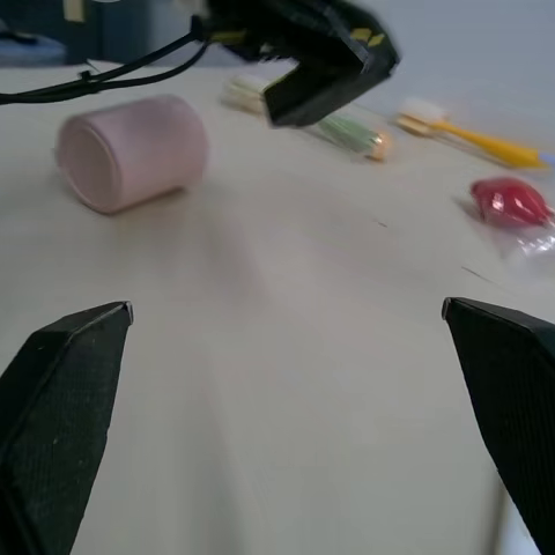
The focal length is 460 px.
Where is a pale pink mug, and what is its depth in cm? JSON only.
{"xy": [133, 152], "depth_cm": 33.8}
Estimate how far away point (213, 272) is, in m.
0.316
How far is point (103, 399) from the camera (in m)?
0.085
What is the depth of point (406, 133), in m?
0.725
